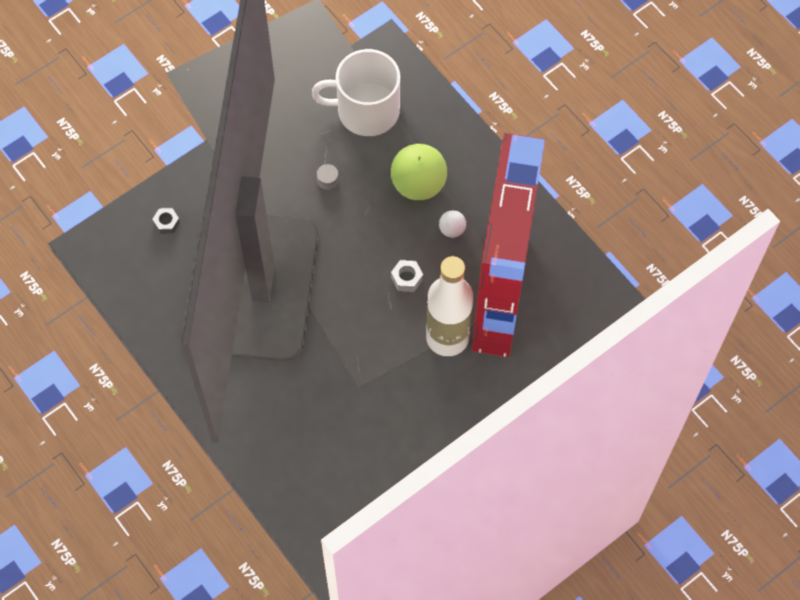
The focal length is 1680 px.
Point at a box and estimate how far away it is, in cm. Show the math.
Position in the image: (507, 243)
Edge pixels: (485, 241), (526, 248)
Size in the image = √((526 - 485)² + (248 - 241)²) = 42 px
Physical size ≈ 5.2 cm
Distance = focal length × physical size / size in the image = 1680 × 5.2 / 42 = 208.0 cm
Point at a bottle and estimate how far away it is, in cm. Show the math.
Position in the image: (449, 310)
Edge pixels: (428, 305), (471, 307)
Size in the image = √((471 - 428)² + (307 - 305)²) = 43 px
Physical size ≈ 5.7 cm
Distance = focal length × physical size / size in the image = 1680 × 5.7 / 43 = 222.7 cm
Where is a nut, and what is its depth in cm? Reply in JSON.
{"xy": [168, 227], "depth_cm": 240.4}
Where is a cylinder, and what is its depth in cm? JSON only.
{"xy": [327, 177], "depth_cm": 243.1}
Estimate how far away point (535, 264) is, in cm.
240.0
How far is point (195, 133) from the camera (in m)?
3.39
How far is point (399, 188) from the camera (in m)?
2.40
